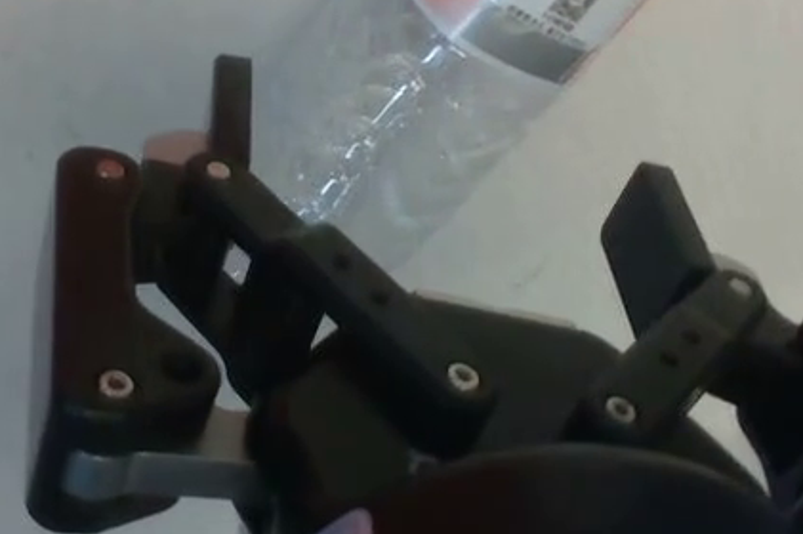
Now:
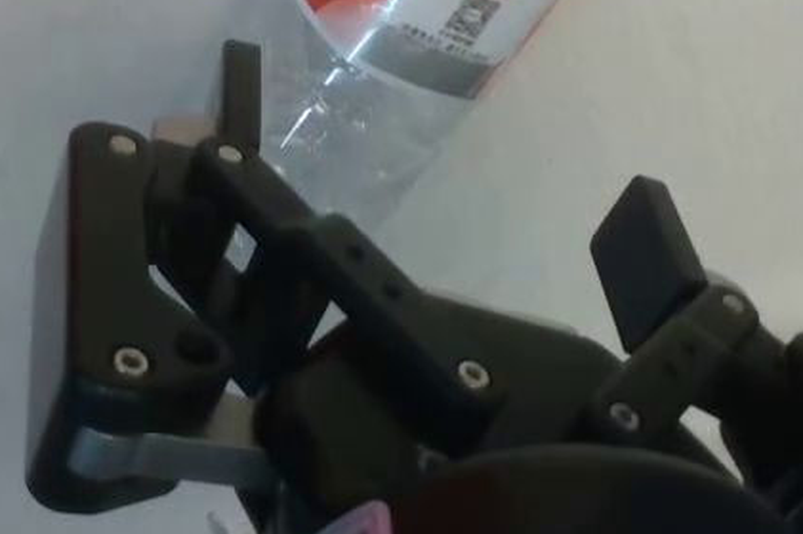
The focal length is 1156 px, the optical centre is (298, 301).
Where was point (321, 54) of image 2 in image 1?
[420, 32]
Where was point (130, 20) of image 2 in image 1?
out of view
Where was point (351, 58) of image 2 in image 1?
[453, 36]
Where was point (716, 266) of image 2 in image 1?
[753, 268]
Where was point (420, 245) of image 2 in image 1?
[473, 232]
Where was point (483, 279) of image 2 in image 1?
[529, 269]
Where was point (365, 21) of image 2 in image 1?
[470, 1]
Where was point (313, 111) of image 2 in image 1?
[409, 88]
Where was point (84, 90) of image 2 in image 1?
[166, 59]
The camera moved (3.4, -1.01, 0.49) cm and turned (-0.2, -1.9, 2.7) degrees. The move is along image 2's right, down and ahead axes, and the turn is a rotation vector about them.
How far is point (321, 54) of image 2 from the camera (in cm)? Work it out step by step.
Same point in image 1: (420, 32)
Lens distortion: small
Without the rotation = (420, 32) rotated by (0.2, 1.9, -2.7) degrees = (446, 20)
Parallax in x = 446 - 321 = 125 px
Pixels from centre = 446 - 298 = 148 px
Depth = (focal length · move right - pixels from centre · move ahead) / parallax = (1156 · 3.4 - 148 · 0.49) / 125 = (3930.4 - 72.52) / 125 = 3857.88 / 125 = 30.9 cm
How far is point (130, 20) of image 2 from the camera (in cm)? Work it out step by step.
Same point in image 1: out of view, so can't triangulate
Estimated depth ≈ 34.9 cm
